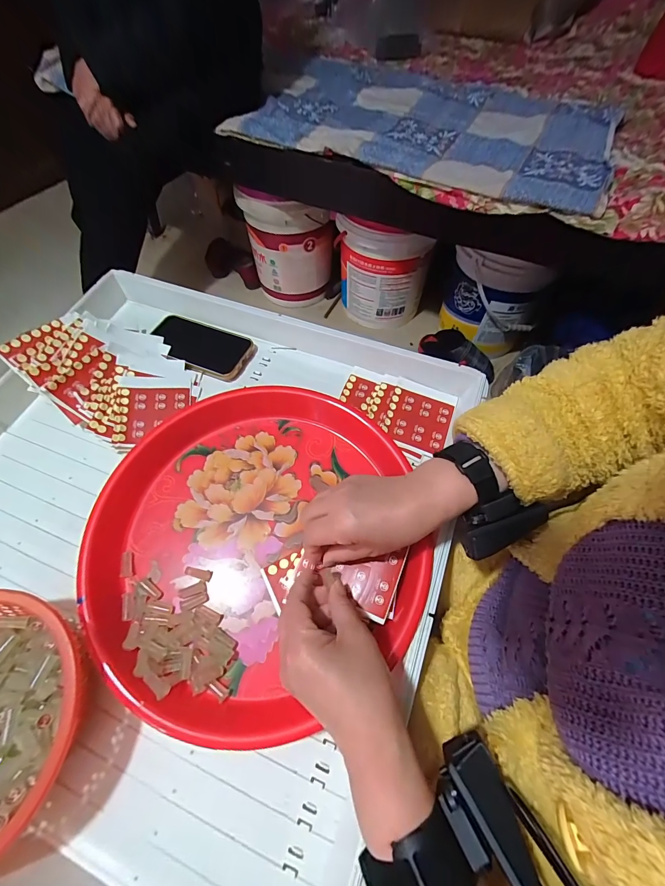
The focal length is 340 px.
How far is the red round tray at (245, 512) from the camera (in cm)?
35.4
